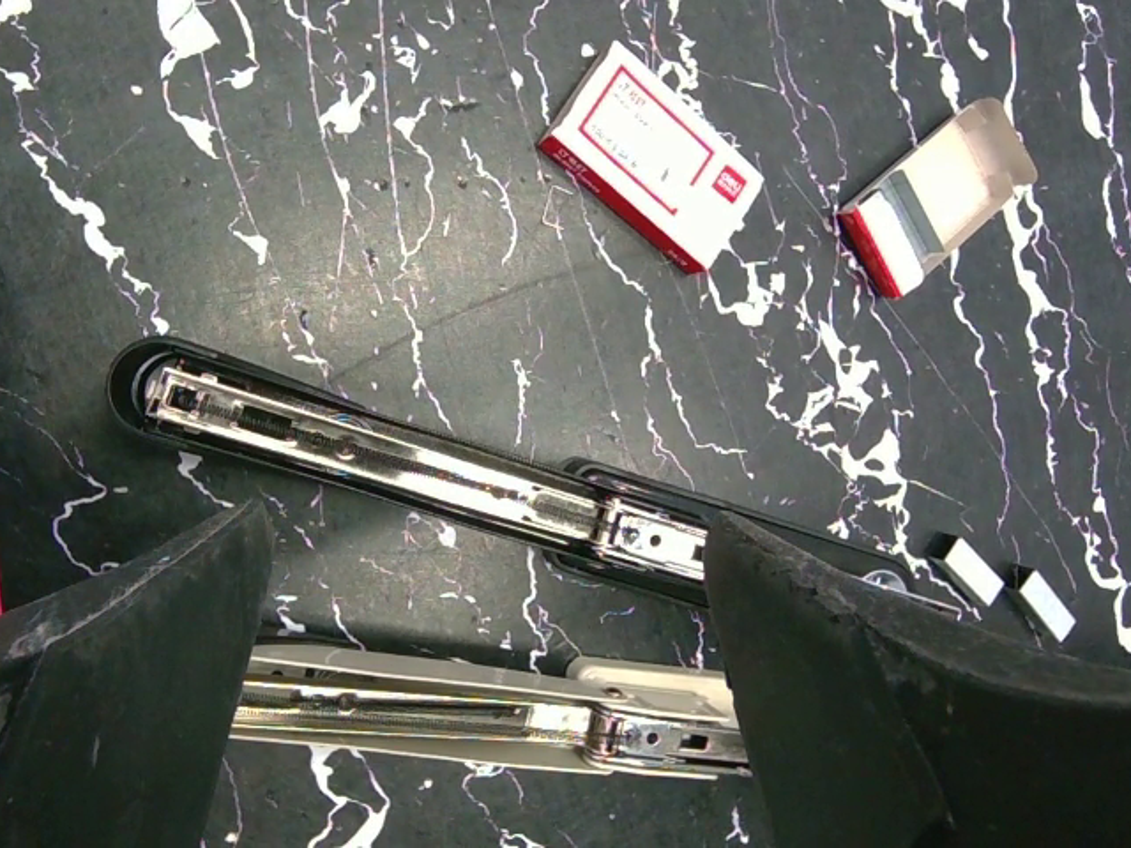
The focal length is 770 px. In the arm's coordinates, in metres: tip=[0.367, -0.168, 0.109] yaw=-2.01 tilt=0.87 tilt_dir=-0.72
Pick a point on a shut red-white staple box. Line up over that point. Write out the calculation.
Shut red-white staple box: at (651, 156)
Going straight down, the gripper lands at: (409, 483)
Error right in the picture ≈ 0.081 m
Error up in the picture ≈ 0.101 m
Picture right, in the arm's axes = (cos(yaw), sin(yaw)) = (cos(-2.01), sin(-2.01)) = (-0.425, -0.905)
Picture up, in the arm's axes = (-sin(yaw), cos(yaw)) = (0.905, -0.425)
Move = error right × picture right + error up × picture up = 0.081 × (-0.425, -0.905) + 0.101 × (0.905, -0.425) = (0.057, -0.116) m
New position = tip + move = (0.367, -0.168) + (0.057, -0.116) = (0.424, -0.284) m
Length of the move = √(0.057² + (-0.116)²) = 0.129 m
Lined up already (within 0.02 m)? 0.129 ≥ 0.02, so no
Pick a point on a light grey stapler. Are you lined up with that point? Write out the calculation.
Light grey stapler: at (465, 707)
Going straight down, the gripper lands at: (409, 483)
Error right in the picture ≈ 0.019 m
Error up in the picture ≈ -0.068 m
Picture right, in the arm's axes = (cos(yaw), sin(yaw)) = (cos(-2.01), sin(-2.01)) = (-0.425, -0.905)
Picture up, in the arm's axes = (-sin(yaw), cos(yaw)) = (0.905, -0.425)
Move = error right × picture right + error up × picture up = 0.019 × (-0.425, -0.905) + (-0.068) × (0.905, -0.425) = (-0.070, 0.012) m
New position = tip + move = (0.367, -0.168) + (-0.070, 0.012) = (0.297, -0.156) m
Length of the move = √((-0.070)² + 0.012²) = 0.071 m
Lined up (within 0.02 m)? 0.071 ≥ 0.02, so no
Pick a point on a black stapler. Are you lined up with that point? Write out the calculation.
Black stapler: at (428, 463)
Going straight down, the gripper lands at: (409, 483)
Error right in the picture ≈ 0.006 m
Error up in the picture ≈ 0.006 m
Picture right, in the arm's axes = (cos(yaw), sin(yaw)) = (cos(-2.01), sin(-2.01)) = (-0.425, -0.905)
Picture up, in the arm's axes = (-sin(yaw), cos(yaw)) = (0.905, -0.425)
Move = error right × picture right + error up × picture up = 0.006 × (-0.425, -0.905) + 0.006 × (0.905, -0.425) = (0.003, -0.008) m
New position = tip + move = (0.367, -0.168) + (0.003, -0.008) = (0.370, -0.176) m
Length of the move = √(0.003² + (-0.008)²) = 0.009 m
Lined up (within 0.02 m)? 0.009 < 0.02, so yes
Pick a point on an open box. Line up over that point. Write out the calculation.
Open box: at (933, 193)
Going straight down, the gripper lands at: (409, 483)
Error right in the picture ≈ 0.198 m
Error up in the picture ≈ 0.100 m
Picture right, in the arm's axes = (cos(yaw), sin(yaw)) = (cos(-2.01), sin(-2.01)) = (-0.425, -0.905)
Picture up, in the arm's axes = (-sin(yaw), cos(yaw)) = (0.905, -0.425)
Move = error right × picture right + error up × picture up = 0.198 × (-0.425, -0.905) + 0.100 × (0.905, -0.425) = (0.006, -0.222) m
New position = tip + move = (0.367, -0.168) + (0.006, -0.222) = (0.373, -0.390) m
Length of the move = √(0.006² + (-0.222)²) = 0.222 m
Lined up already (within 0.02 m)? 0.222 ≥ 0.02, so no
